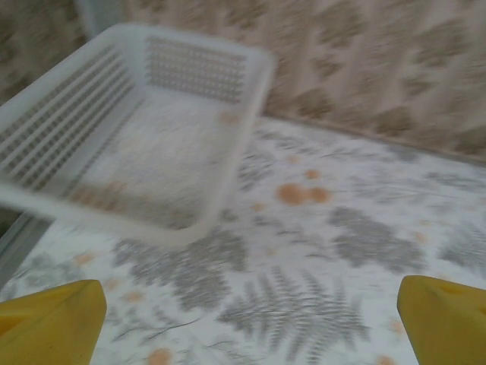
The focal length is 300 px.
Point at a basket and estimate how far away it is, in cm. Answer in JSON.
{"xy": [124, 144], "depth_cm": 44.2}
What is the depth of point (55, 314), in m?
0.072
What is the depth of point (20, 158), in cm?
32.9
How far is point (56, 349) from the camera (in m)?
0.072
